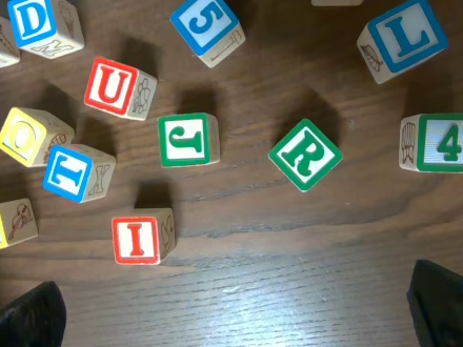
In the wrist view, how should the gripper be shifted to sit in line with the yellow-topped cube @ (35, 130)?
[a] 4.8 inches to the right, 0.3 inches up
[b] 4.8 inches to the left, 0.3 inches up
[b] 4.8 inches to the left, 0.3 inches up
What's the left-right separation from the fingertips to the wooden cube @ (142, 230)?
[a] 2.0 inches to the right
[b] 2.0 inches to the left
[b] 2.0 inches to the left
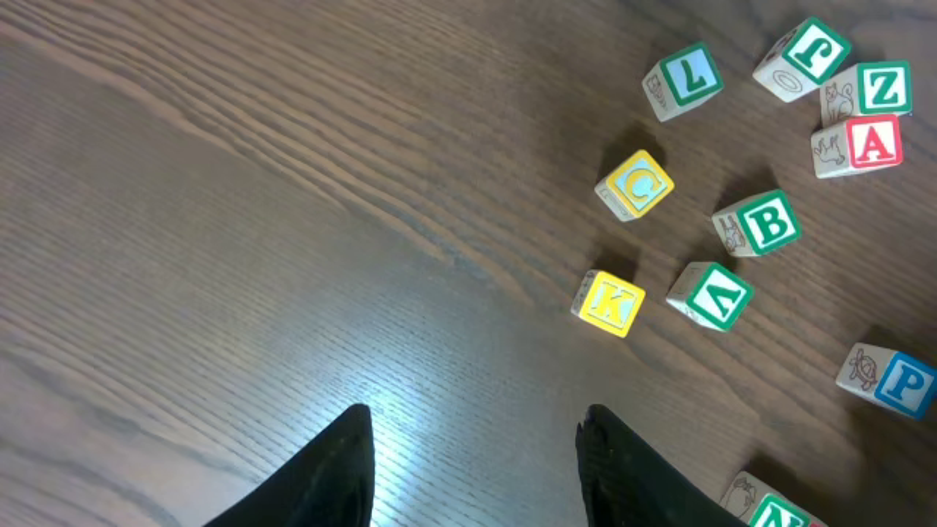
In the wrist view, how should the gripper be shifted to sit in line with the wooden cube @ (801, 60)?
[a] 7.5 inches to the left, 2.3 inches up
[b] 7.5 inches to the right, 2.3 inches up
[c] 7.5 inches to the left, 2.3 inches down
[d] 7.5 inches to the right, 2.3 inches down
[b] 7.5 inches to the right, 2.3 inches up
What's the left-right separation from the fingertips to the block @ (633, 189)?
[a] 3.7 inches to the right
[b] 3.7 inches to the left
[a] 3.7 inches to the right
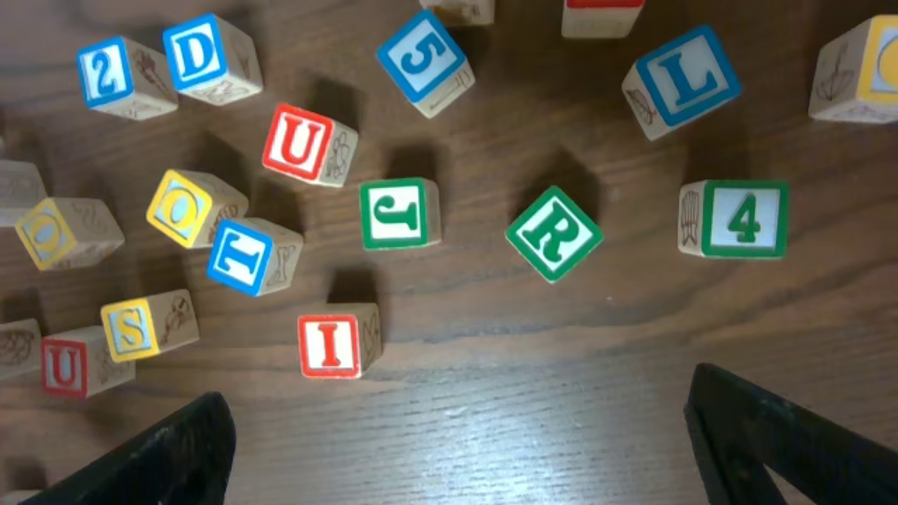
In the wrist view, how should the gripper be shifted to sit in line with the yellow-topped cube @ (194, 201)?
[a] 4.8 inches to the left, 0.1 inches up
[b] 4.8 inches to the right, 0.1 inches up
[a] 4.8 inches to the left, 0.1 inches up
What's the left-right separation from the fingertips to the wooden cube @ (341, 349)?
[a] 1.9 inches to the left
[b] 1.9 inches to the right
[a] 1.9 inches to the left
